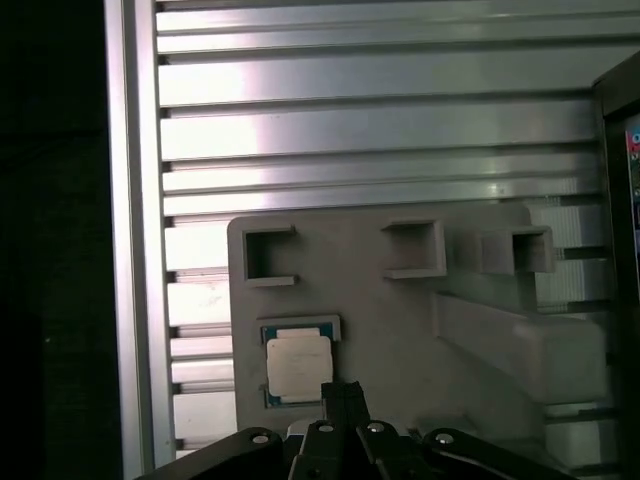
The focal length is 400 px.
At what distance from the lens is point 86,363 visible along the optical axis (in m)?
1.102

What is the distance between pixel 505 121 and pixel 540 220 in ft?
0.256

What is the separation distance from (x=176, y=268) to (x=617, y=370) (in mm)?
328

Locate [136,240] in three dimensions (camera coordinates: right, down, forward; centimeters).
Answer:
(-13.1, -0.3, 28.6)

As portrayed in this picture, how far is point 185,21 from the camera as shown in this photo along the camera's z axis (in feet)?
0.957

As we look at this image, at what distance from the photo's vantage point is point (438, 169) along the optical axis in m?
0.292

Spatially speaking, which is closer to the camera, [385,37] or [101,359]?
[385,37]

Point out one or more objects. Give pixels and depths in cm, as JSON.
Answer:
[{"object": "cpu", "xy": [297, 367], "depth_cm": 26.3}]

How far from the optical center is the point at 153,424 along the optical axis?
0.281 m

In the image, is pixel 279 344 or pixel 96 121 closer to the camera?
pixel 279 344

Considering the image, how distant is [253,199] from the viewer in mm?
289

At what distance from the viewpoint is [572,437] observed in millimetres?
286

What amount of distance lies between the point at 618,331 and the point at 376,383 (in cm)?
17.6

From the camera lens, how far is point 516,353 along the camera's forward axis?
0.507ft

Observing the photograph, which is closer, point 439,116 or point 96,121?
point 439,116

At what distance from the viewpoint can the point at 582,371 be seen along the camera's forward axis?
0.142 meters

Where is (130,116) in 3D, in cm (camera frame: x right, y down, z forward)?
(-13.7, -9.3, 28.8)

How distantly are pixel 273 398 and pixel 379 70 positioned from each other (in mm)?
246
